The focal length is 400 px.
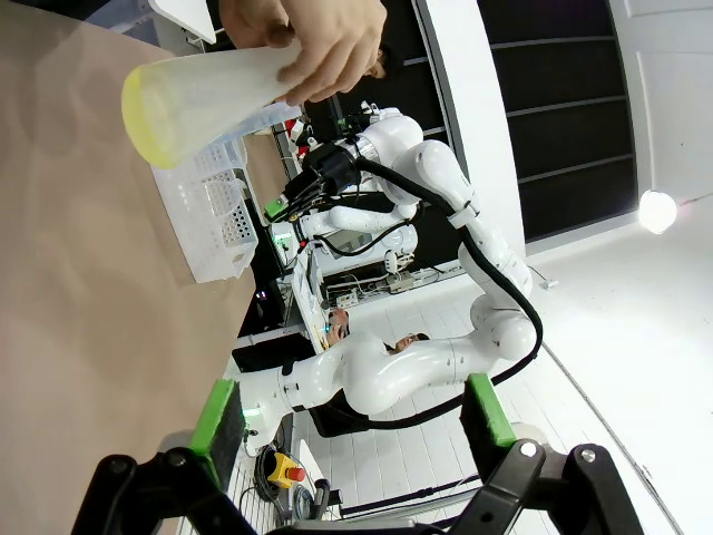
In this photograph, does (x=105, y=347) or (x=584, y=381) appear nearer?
(x=105, y=347)

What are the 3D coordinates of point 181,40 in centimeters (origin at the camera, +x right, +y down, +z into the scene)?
(-174.6, -234.6, 331.1)

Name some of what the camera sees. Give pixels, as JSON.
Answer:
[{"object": "liquid", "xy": [152, 117]}, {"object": "flask", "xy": [211, 95]}]

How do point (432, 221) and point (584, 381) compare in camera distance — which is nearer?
point (584, 381)

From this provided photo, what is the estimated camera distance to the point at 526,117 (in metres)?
4.343

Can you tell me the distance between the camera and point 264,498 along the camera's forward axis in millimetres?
901

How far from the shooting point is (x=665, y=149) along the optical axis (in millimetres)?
4138

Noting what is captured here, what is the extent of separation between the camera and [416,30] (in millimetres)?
3970

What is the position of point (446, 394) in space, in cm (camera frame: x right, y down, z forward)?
(79.7, 104.3, 335.4)

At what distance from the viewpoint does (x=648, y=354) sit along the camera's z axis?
2.923 metres

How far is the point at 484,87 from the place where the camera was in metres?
4.046

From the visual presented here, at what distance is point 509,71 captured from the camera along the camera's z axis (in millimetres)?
4083

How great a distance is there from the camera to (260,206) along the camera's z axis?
175.9 centimetres

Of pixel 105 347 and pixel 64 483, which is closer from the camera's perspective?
pixel 64 483

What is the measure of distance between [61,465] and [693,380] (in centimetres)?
388.1

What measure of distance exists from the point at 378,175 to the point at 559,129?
4.805 metres

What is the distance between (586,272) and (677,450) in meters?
2.698

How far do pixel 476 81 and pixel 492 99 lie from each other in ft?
0.943
